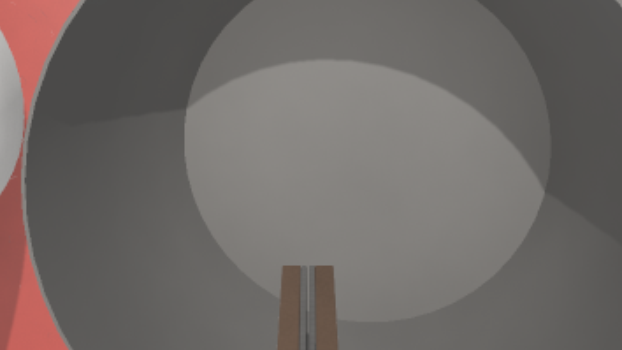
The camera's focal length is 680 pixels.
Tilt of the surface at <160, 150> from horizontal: 69 degrees
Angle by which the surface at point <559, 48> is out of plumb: 17 degrees
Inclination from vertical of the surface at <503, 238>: 90 degrees
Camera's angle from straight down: 17 degrees
